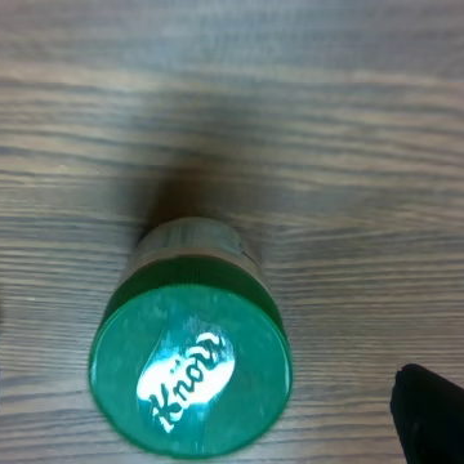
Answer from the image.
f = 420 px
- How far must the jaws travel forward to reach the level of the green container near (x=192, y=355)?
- 25 mm
